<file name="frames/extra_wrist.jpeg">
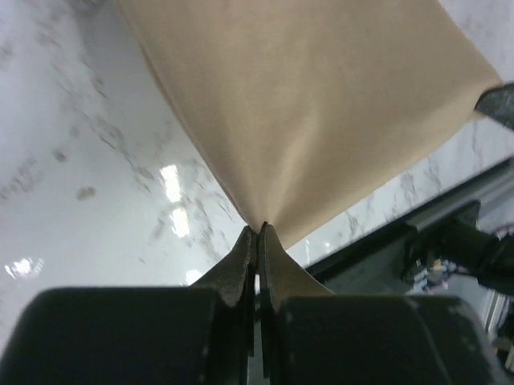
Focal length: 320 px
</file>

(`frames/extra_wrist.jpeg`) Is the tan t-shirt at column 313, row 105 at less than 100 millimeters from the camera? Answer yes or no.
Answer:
No.
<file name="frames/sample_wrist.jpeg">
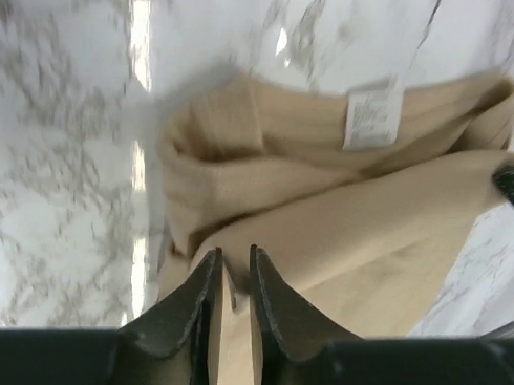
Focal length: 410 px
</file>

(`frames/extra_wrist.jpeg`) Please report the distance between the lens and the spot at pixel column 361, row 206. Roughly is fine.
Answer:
347 millimeters.
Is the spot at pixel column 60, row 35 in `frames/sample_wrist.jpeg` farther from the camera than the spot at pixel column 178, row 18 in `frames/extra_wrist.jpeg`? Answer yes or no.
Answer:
No.
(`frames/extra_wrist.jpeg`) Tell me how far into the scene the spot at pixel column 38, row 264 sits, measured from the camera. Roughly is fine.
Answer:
183 millimeters.
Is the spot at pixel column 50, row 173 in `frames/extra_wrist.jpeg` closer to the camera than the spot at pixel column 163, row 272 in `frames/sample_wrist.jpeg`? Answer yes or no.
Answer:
Yes.
